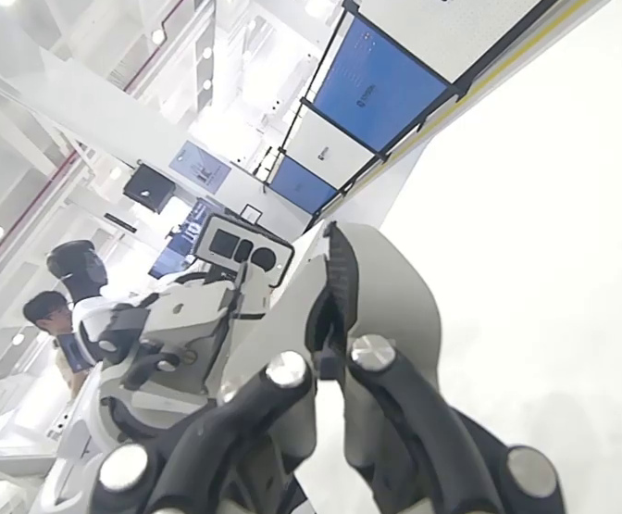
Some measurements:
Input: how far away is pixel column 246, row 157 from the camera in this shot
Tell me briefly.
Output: The distance between the lens and pixel column 246, row 157 is 25.4 ft.
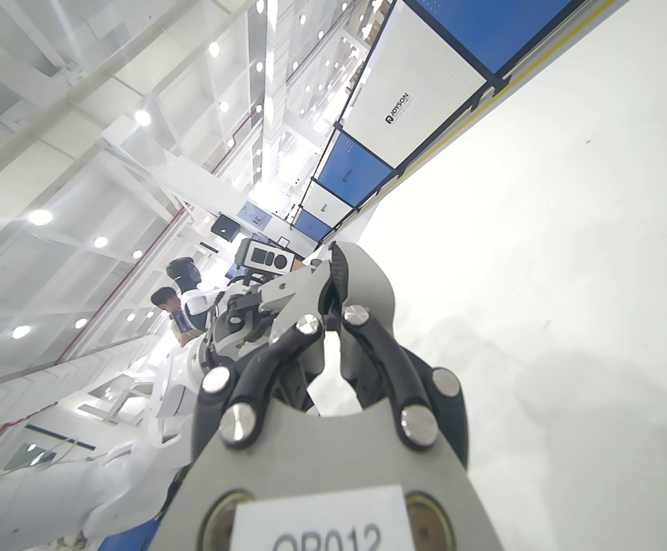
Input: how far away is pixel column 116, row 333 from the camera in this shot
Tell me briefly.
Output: The distance between the lens and pixel column 116, row 333 is 23.2 ft.
